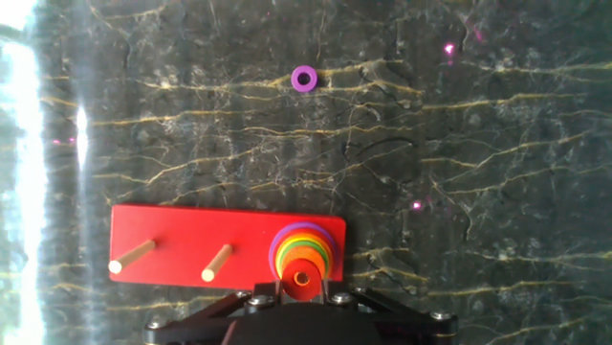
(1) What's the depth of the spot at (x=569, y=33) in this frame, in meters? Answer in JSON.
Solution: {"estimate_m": 0.329}
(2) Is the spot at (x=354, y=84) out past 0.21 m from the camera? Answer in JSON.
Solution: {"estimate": true}
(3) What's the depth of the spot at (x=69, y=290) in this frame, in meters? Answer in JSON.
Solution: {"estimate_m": 0.345}
